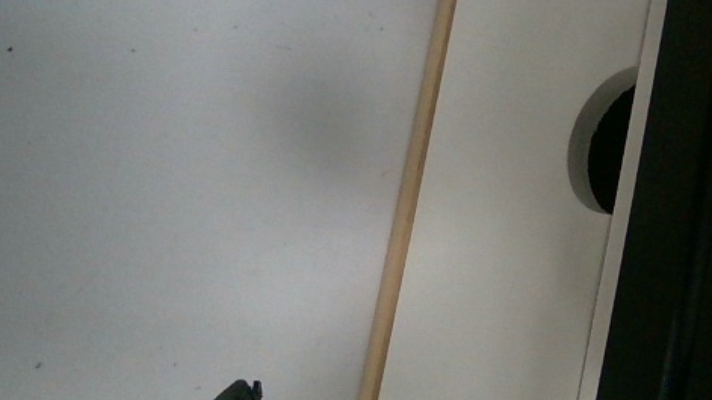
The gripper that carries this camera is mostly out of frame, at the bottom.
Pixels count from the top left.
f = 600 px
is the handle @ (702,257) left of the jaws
no
